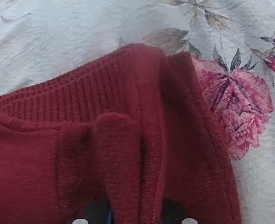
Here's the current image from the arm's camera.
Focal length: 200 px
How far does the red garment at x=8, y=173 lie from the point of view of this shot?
0.127 meters
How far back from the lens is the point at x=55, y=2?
0.228 meters
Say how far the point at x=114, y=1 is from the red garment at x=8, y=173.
0.203 meters
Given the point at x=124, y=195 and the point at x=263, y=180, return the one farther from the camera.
The point at x=263, y=180
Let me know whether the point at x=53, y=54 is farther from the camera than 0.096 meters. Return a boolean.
True
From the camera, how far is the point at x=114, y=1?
0.208 meters
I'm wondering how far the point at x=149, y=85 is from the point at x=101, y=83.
0.046 meters
